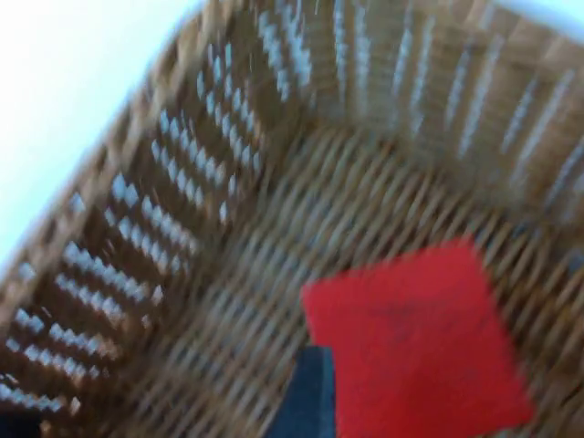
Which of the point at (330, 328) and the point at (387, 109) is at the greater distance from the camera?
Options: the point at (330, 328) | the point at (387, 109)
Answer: the point at (387, 109)
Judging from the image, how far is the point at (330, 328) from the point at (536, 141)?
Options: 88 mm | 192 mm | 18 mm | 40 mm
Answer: 88 mm
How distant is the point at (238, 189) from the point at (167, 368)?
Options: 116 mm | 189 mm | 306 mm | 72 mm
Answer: 72 mm
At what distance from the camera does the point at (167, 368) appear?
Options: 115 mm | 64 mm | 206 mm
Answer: 206 mm
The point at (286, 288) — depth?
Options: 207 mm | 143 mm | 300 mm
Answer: 207 mm
